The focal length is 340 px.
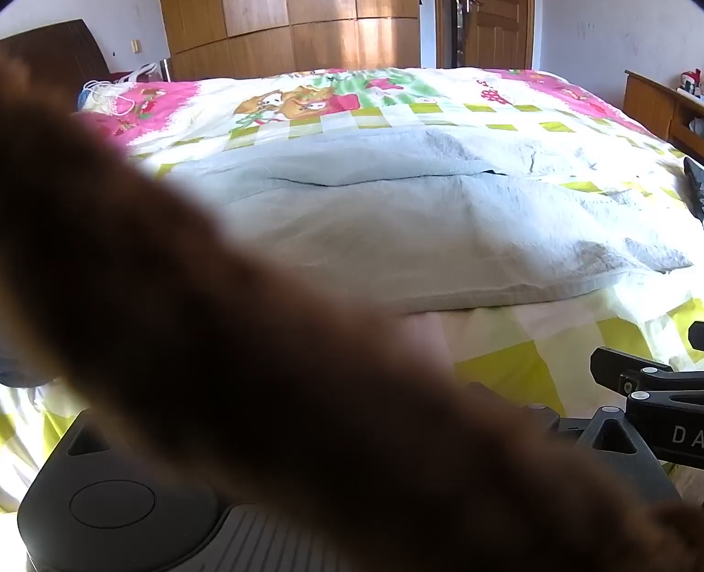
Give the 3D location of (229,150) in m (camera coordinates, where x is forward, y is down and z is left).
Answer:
(0.489, -0.217, 0.193)

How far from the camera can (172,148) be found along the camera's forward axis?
20.99 inches

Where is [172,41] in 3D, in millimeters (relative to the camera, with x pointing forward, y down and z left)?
(1612, -1642, 1184)

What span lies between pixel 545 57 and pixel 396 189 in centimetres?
313.6

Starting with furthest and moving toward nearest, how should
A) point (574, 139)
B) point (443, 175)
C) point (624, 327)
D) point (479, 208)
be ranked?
point (574, 139) > point (443, 175) > point (479, 208) > point (624, 327)

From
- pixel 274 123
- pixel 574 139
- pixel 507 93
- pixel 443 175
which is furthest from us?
pixel 507 93

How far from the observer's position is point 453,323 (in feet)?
0.69

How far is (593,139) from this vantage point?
1.470 feet

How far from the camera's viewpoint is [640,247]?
264 mm

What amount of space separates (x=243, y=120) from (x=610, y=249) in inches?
26.21

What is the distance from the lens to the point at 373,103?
60.8 cm

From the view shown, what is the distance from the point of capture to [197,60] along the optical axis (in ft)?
5.73

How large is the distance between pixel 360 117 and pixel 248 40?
6.149ft

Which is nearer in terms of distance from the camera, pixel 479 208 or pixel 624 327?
pixel 624 327

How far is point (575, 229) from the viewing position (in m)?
0.29

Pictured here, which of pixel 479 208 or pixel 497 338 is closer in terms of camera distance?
pixel 497 338

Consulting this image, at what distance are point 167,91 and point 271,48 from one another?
1.17m

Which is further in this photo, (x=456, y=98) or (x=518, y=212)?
(x=456, y=98)

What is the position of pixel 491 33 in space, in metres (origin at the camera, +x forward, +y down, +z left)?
(1.993, -2.009, -1.086)

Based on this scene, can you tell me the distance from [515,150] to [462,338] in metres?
0.35

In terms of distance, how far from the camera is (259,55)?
1795mm

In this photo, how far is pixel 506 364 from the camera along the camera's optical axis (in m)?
0.18
